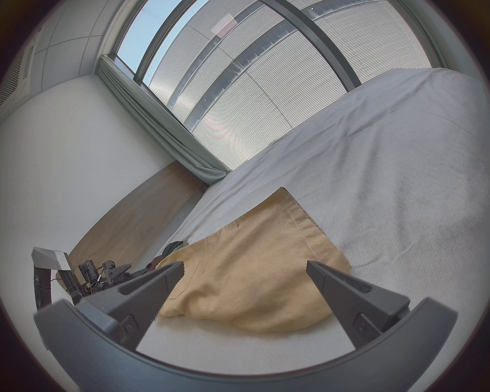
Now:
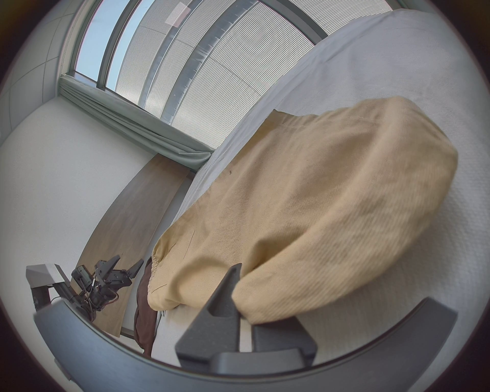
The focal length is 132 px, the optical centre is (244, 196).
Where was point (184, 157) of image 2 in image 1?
[200, 170]
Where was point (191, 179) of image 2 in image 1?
[202, 192]
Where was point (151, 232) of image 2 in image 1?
[153, 234]
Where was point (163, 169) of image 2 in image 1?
[178, 176]
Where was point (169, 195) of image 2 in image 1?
[178, 203]
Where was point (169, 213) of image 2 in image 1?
[174, 221]
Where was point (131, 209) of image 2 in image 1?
[140, 208]
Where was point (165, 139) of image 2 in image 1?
[186, 149]
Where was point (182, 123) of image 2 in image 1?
[206, 138]
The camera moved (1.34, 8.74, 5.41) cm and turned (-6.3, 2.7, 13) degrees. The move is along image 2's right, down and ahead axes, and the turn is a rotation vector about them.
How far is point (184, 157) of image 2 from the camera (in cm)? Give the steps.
In image 1: (200, 170)
Lens distortion: small
With the camera's turn undone = (200, 170) rotated by (6.3, -2.7, -13) degrees = (185, 166)
Disparity in y = 166 - 157 = 9 px, too small to triangulate
Estimated depth ≈ 112.4 cm
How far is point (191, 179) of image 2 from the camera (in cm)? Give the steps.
In image 1: (202, 192)
Lens distortion: small
With the camera's turn undone = (202, 192) rotated by (6.3, -2.7, -13) degrees = (193, 188)
Disparity in y = 188 - 179 = 9 px, too small to triangulate
Estimated depth ≈ 127.5 cm
